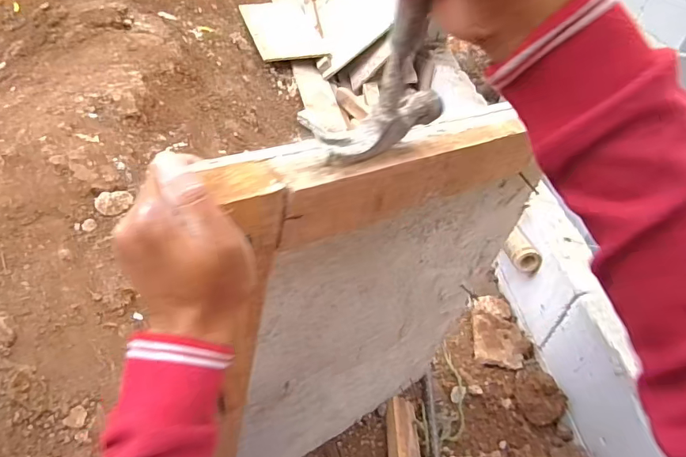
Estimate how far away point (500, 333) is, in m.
1.073
